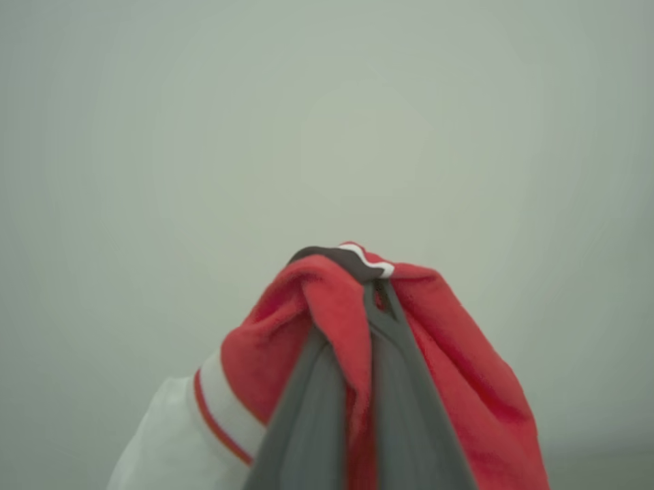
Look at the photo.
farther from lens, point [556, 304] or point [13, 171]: Point [556, 304]
